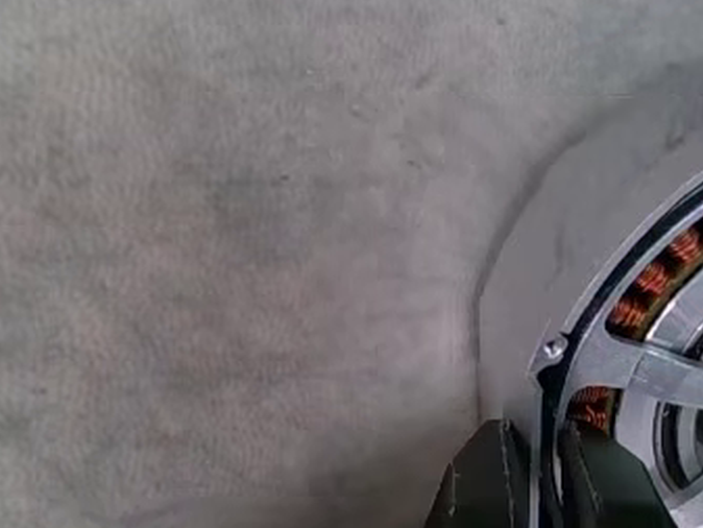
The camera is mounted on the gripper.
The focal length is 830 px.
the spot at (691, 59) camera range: 0.125 metres
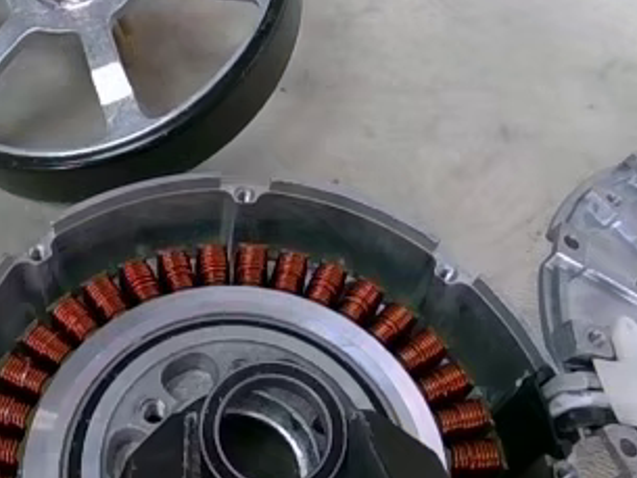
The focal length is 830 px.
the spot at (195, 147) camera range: 0.166 metres
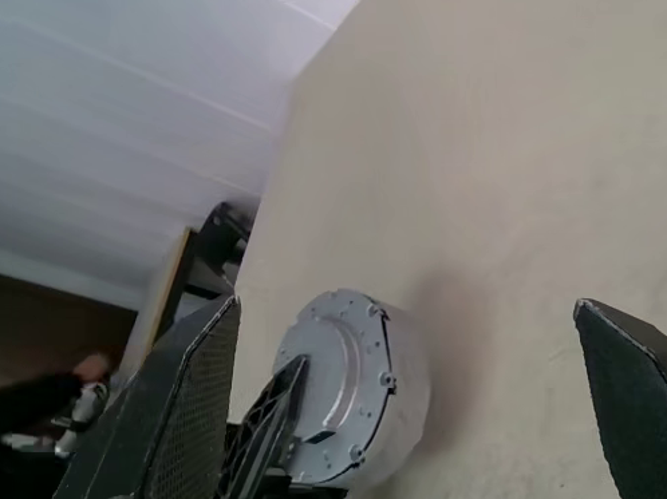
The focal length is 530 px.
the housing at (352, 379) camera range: 0.221 metres
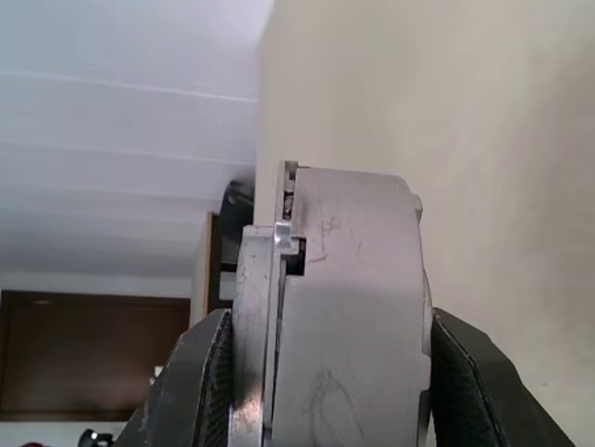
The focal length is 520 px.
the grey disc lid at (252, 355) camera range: 0.090 metres
